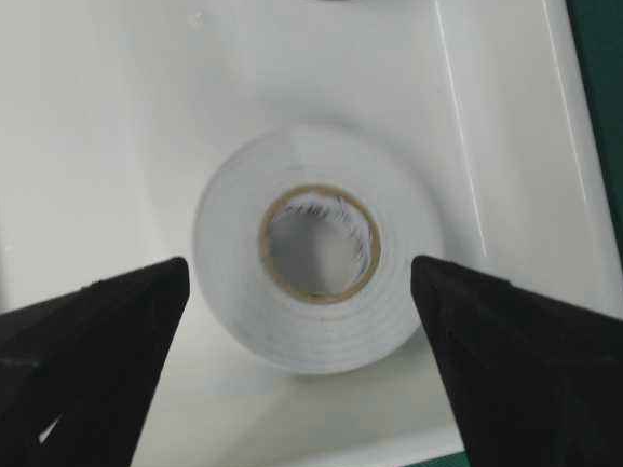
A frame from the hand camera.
### Which one is more distant from the lens: the spot at [434, 83] or the white tape @ [233, 241]? Answer in a sentence.
Measured from the camera, the farther of the spot at [434, 83] and the white tape @ [233, 241] is the spot at [434, 83].

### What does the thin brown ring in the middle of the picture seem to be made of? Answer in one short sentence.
It seems to be made of cardboard.

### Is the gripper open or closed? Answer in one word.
Open

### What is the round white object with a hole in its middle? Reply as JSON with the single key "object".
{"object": "roll of tape"}

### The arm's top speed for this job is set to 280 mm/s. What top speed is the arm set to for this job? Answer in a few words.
280 mm/s

### Can you estimate how far the white tape @ [233, 241] is from the spot at [9, 90]? Answer in a sentence.
A straight line from the spot at [9, 90] to the white tape @ [233, 241] would be 8.4 centimeters long.

